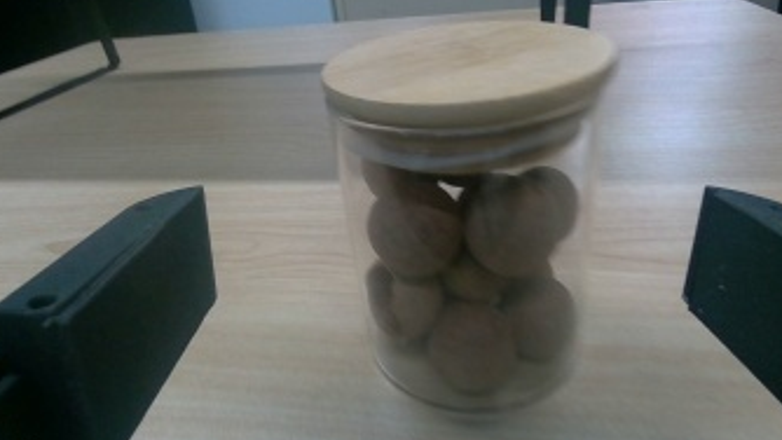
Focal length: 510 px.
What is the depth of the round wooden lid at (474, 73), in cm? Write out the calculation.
Real span ≈ 6.7 cm
Opposite edges: (323, 82), (611, 66)
Span in pixels = √((611 − 323)² + (82 − 66)²) = 288 px
Distance from the camera = focal length × real span / span in pixels = 510 × 6.7 / 288 = 11.9 cm
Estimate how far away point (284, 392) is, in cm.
15.0
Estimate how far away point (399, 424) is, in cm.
13.7
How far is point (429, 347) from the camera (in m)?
0.135
